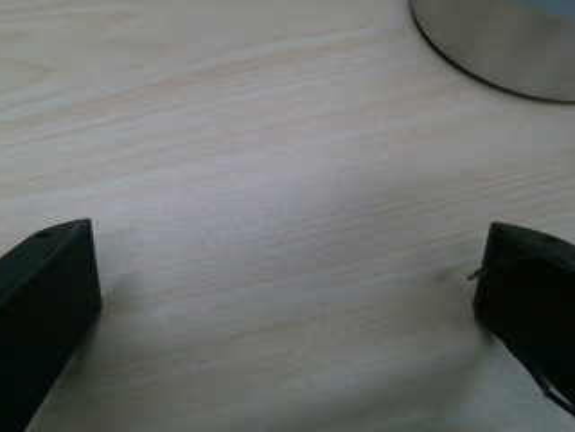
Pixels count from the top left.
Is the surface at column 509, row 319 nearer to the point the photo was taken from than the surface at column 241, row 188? yes
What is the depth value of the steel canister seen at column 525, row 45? approximately 137 millimetres
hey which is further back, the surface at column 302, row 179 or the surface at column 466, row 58 the surface at column 466, row 58
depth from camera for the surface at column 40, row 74 approximately 146 millimetres
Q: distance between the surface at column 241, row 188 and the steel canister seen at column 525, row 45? approximately 106 millimetres
